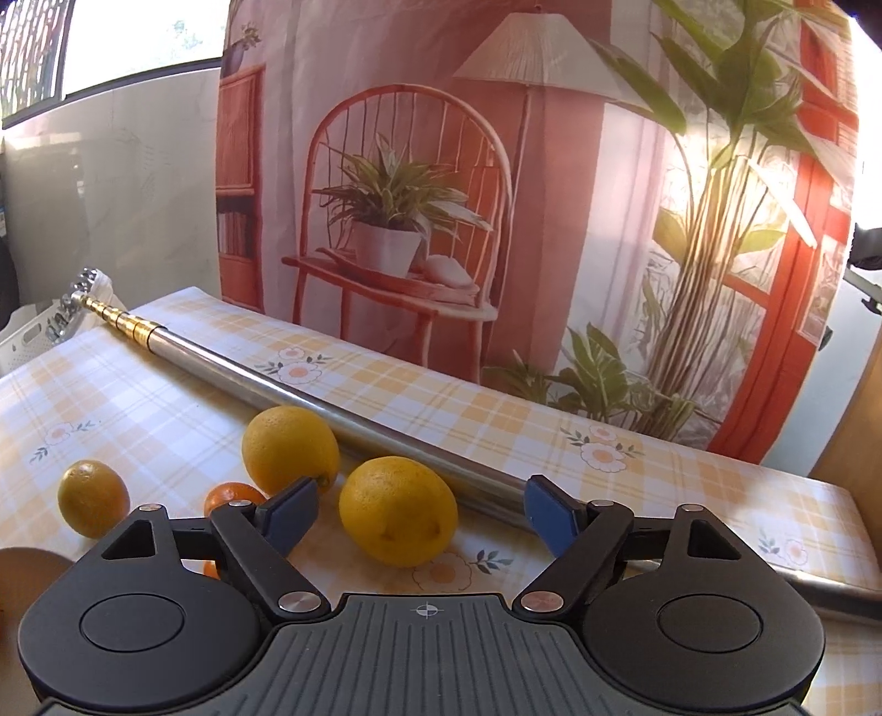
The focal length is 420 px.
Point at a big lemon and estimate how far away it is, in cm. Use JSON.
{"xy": [396, 508], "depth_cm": 18.2}
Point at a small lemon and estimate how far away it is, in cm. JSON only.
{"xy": [93, 495], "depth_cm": 16.4}
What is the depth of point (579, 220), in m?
0.51
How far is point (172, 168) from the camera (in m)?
0.95
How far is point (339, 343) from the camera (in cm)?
43.7
